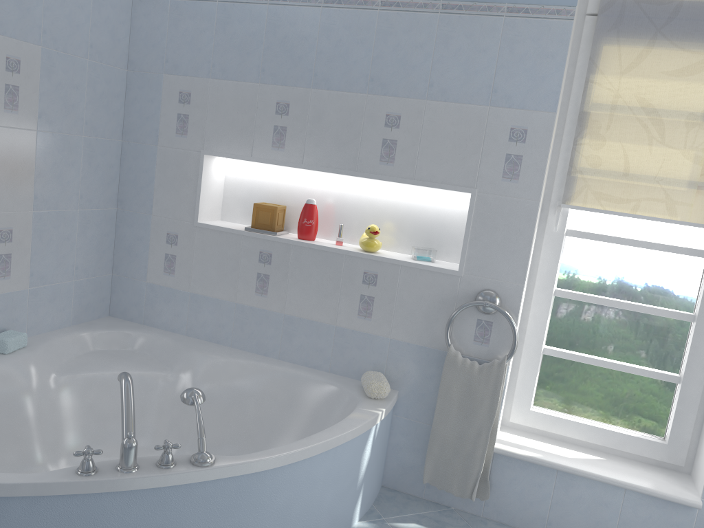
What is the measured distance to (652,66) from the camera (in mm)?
2316

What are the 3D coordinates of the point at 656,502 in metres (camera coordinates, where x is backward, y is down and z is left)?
(-2.32, 0.91, -1.16)

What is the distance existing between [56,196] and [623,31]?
7.95 ft

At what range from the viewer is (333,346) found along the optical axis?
2.70 m

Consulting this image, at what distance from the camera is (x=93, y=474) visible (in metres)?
1.67

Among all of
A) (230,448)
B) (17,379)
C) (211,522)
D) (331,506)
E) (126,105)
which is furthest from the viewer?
(126,105)

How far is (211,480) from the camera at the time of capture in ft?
5.93

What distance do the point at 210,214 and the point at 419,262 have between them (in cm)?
107

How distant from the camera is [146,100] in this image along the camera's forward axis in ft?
9.51

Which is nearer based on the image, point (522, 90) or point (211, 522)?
point (211, 522)

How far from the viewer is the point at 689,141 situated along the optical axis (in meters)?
2.30

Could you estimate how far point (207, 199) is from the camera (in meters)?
2.91

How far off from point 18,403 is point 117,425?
0.41m

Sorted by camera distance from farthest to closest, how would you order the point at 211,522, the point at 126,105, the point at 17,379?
the point at 126,105 > the point at 17,379 > the point at 211,522

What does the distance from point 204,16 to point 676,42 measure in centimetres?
195

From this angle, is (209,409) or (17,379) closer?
(17,379)

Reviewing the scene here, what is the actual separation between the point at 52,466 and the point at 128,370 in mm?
471

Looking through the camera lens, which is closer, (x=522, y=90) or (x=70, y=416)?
(x=522, y=90)

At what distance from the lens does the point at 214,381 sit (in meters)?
2.68

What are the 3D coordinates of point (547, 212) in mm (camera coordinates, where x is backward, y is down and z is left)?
(-2538, -213, -814)

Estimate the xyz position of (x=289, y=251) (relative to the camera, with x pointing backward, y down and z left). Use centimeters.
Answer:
(-273, -6, 28)

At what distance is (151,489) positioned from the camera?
1725mm

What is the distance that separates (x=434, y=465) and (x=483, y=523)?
307mm
